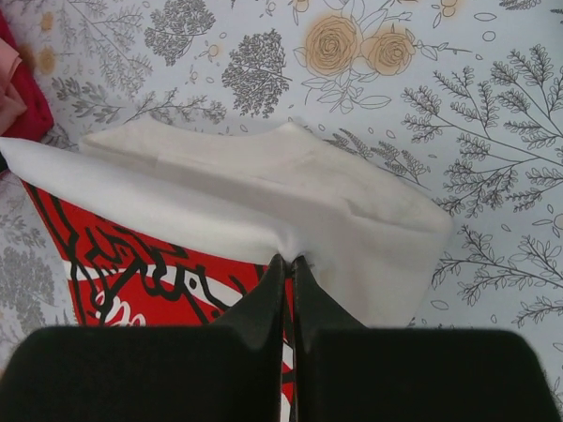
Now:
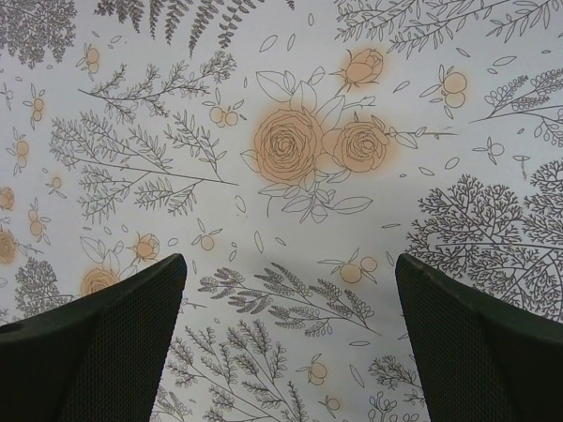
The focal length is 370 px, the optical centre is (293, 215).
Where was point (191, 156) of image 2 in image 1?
out of view
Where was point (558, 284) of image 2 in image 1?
out of view
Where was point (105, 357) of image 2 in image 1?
on the gripper
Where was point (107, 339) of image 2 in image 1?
on the gripper
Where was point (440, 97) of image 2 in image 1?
out of view
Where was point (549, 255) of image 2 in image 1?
out of view
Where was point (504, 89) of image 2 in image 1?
out of view
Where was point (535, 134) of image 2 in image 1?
out of view
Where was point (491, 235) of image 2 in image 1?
out of view
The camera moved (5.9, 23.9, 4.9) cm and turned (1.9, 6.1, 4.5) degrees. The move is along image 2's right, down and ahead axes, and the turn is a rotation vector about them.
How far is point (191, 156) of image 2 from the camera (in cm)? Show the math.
In image 1: out of view, so can't triangulate
Estimated depth ≈ 22.5 cm
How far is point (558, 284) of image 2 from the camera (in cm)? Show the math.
In image 1: out of view, so can't triangulate
Estimated depth ≈ 16.5 cm
